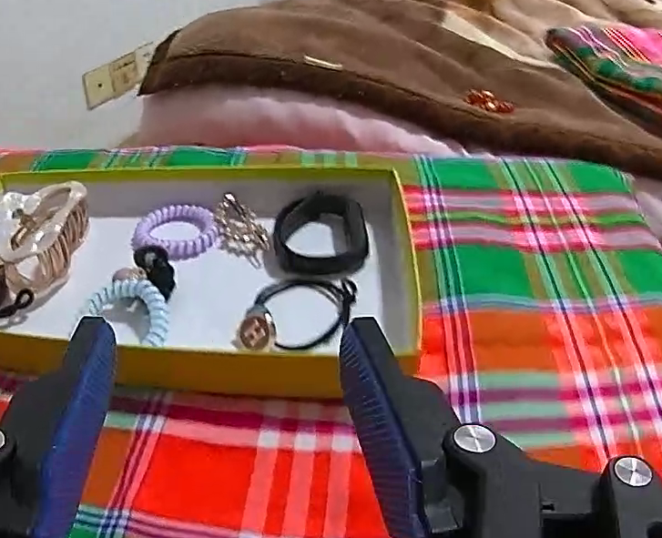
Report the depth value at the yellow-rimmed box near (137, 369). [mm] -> 242
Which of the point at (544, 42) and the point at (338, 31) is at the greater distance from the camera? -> point at (544, 42)
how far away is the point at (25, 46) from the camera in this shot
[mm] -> 983
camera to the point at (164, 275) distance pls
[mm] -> 294
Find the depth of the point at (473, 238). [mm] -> 342
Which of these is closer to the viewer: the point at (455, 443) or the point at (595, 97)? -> point at (455, 443)
